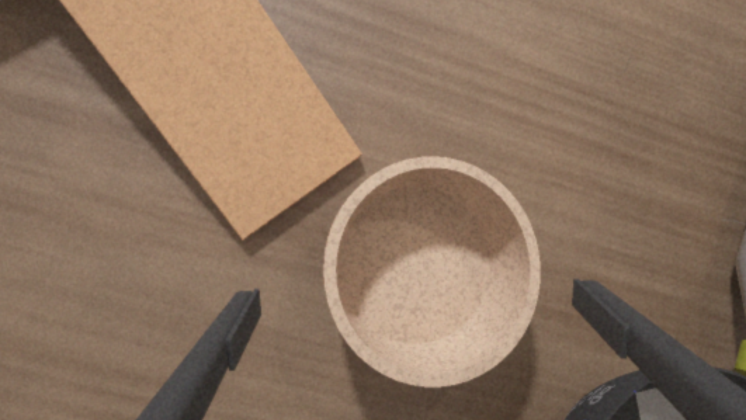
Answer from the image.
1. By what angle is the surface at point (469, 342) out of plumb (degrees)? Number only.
11
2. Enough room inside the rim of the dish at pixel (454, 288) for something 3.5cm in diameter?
Yes.
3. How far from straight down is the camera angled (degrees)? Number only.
11
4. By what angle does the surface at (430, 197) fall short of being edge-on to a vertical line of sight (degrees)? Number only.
89
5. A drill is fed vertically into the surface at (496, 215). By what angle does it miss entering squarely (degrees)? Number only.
82
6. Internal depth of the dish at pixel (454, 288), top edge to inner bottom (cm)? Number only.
2.5
